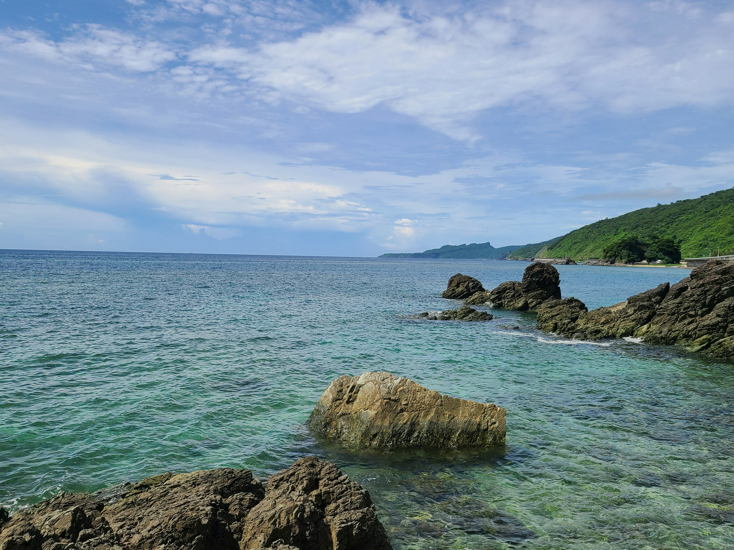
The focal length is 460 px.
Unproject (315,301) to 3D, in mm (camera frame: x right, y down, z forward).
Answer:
(-5787, 3105, 52992)

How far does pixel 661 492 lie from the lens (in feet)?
33.5

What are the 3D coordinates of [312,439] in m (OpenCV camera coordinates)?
(-1.60, 4.85, 13.73)

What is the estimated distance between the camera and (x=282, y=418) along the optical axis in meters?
15.5

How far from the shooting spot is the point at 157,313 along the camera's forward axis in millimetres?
38788

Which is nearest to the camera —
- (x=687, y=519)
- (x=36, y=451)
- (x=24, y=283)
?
(x=687, y=519)

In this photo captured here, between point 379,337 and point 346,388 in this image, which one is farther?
point 379,337

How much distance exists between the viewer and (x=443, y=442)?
1300 cm

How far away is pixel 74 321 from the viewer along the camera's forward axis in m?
33.1

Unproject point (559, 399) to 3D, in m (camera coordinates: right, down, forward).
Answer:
(7.45, 4.82, 17.69)

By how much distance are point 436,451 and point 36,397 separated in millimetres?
14225

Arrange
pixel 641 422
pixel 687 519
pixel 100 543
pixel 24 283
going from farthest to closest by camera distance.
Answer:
pixel 24 283 → pixel 641 422 → pixel 687 519 → pixel 100 543

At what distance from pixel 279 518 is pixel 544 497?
6.40 meters

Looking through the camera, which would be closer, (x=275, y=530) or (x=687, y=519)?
(x=275, y=530)

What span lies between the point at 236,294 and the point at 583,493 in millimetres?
52560

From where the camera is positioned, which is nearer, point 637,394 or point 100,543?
point 100,543

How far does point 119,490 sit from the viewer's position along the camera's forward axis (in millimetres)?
10379

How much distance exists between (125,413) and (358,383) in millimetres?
7804

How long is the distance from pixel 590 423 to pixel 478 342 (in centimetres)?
1459

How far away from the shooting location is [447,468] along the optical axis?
1173cm

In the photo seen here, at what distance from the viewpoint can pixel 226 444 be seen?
13292mm

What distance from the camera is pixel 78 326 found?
102 ft

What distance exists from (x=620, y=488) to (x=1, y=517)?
11.7 m
